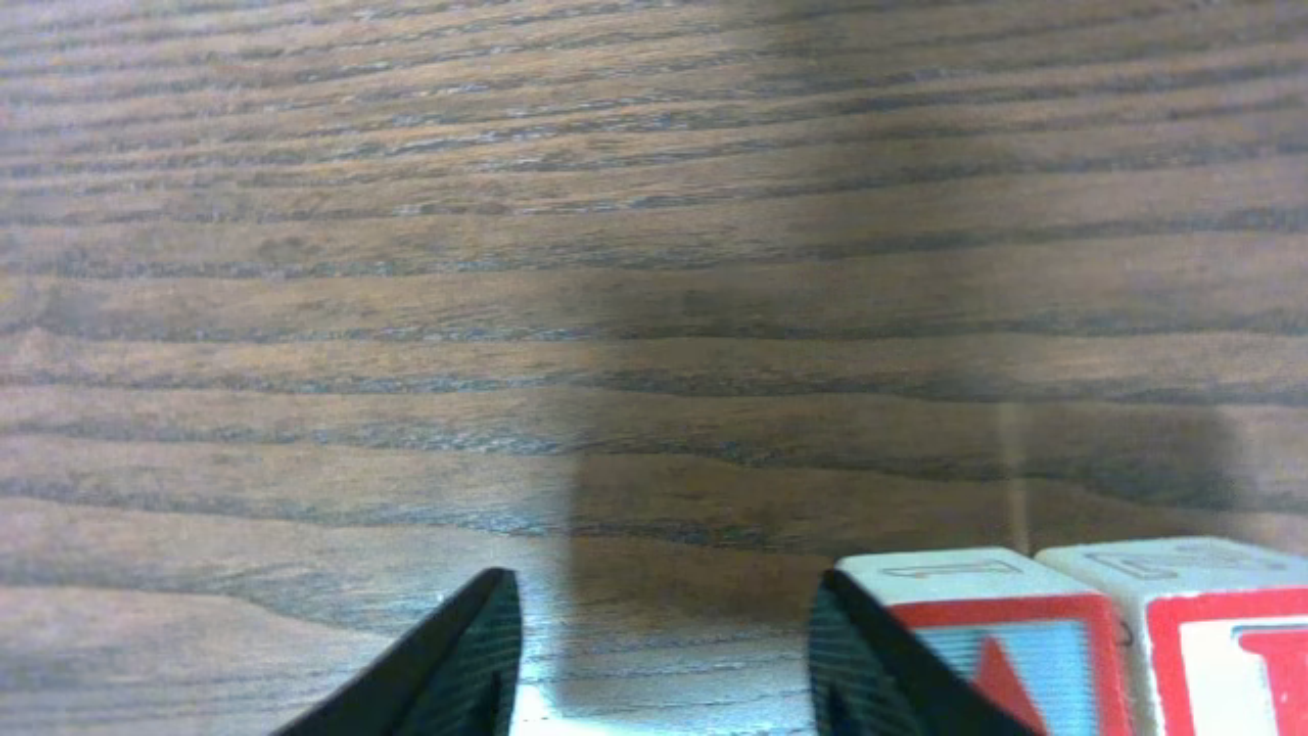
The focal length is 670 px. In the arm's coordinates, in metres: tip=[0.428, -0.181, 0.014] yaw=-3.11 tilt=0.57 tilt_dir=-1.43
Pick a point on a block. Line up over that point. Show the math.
Block: at (1206, 591)
Where the gripper would land: (662, 574)
Gap right in the image ≈ 0.069 m
Gap up in the image ≈ 0.005 m (measured parallel to the ground, though from here the point appears below the landing spot)
Image right, in the arm's axes = (cos(yaw), sin(yaw)) = (cos(-3.11), sin(-3.11)) = (-1.000, -0.032)
Image up, in the arm's axes = (-sin(yaw), cos(yaw)) = (0.032, -1.000)
Move = gap right × image right + gap up × image up = 0.069 × (-1.000, -0.032) + 0.005 × (0.032, -1.000) = (-0.069, -0.007) m
Target = tip + move = (0.428, -0.181) + (-0.069, -0.007) = (0.359, -0.188) m
Distance to move = √((-0.069)² + (-0.007)²) = 0.069 m
Lined up before moving (within 0.02 m)? 0.069 ≥ 0.02, so no
